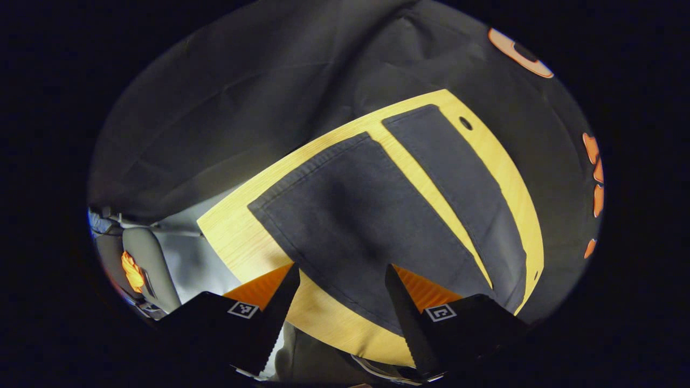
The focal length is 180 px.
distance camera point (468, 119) Approx. 36.7 centimeters
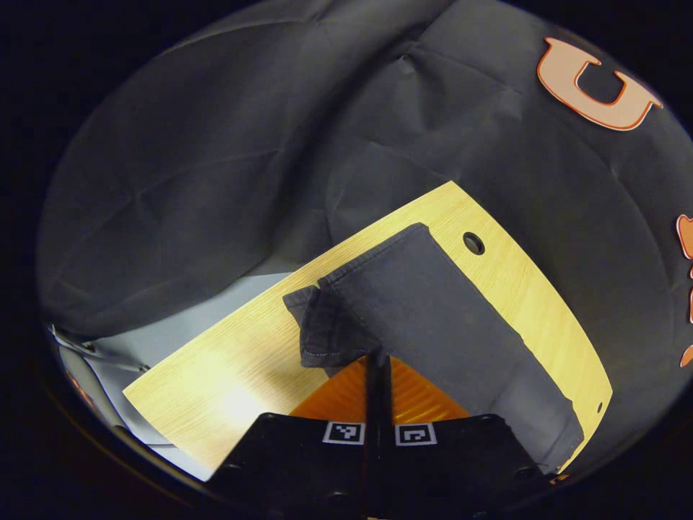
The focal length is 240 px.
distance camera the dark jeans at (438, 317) Approx. 31.1 centimeters
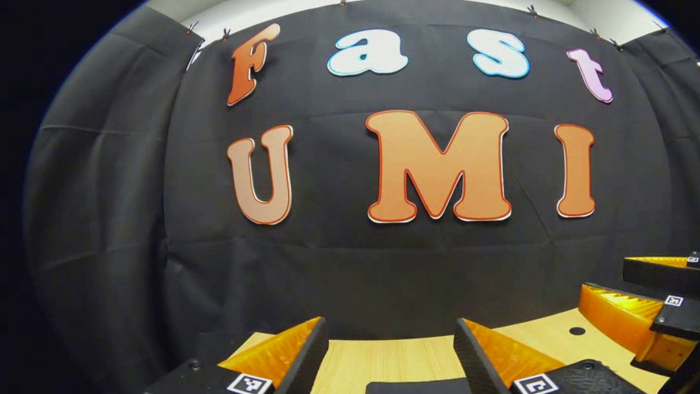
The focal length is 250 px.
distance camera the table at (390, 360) Approx. 46.0 centimeters
